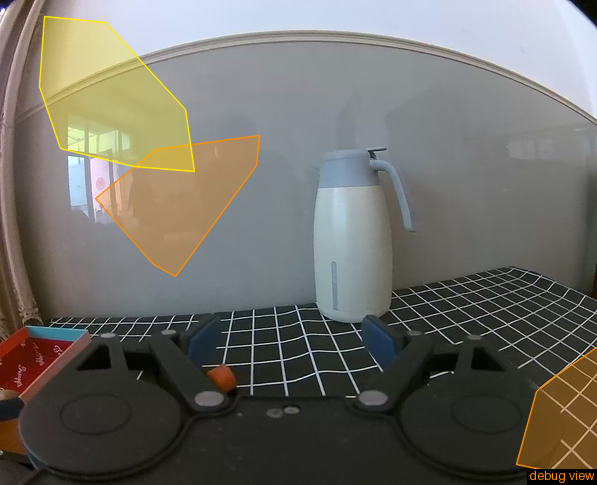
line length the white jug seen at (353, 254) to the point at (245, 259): 21cm.
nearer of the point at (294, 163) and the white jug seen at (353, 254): The white jug seen at (353, 254).
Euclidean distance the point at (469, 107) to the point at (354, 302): 54cm.
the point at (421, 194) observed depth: 52cm.
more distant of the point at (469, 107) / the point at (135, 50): The point at (469, 107).
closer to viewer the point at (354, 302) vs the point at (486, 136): The point at (354, 302).
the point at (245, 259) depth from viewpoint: 52cm.
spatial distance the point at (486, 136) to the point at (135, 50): 84cm.
